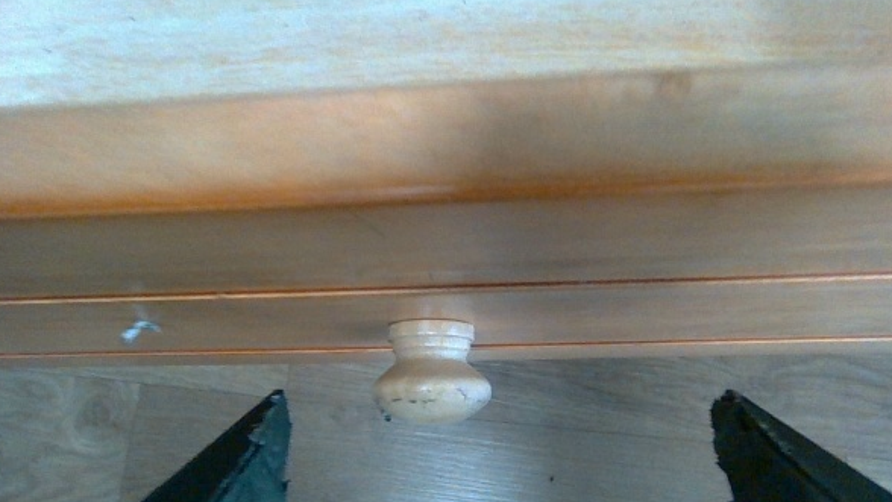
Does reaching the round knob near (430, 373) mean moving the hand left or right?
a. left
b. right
a
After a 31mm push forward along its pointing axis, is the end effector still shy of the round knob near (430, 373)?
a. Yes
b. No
b
